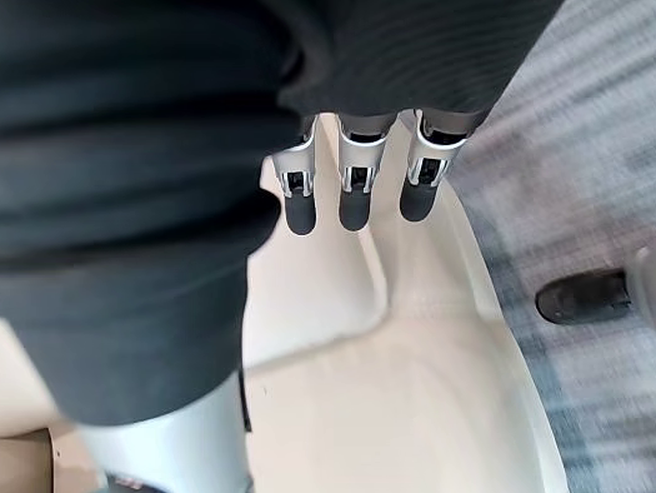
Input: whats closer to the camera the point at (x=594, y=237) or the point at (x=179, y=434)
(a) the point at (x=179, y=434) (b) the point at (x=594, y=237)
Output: a
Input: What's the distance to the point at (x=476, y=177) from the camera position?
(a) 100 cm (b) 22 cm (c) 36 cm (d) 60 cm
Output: d
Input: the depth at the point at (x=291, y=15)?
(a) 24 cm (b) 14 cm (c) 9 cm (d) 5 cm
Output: d
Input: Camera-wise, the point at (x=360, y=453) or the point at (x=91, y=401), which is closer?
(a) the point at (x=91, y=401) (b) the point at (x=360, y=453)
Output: a
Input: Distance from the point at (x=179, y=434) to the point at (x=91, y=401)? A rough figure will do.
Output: 2 cm.
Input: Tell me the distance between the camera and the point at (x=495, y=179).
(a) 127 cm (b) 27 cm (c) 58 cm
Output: c
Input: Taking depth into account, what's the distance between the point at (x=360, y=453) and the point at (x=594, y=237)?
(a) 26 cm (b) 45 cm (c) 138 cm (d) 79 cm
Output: b
